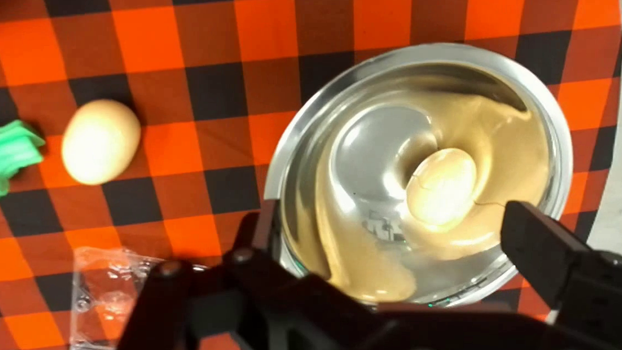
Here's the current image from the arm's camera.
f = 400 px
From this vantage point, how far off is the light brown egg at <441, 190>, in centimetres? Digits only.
28.9
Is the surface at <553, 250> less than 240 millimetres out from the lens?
yes
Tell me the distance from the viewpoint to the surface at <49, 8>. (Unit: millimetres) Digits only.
260
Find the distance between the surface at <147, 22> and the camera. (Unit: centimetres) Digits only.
26.8
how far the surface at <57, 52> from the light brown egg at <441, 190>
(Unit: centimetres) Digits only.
28.1
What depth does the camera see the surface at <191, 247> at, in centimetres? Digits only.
34.8
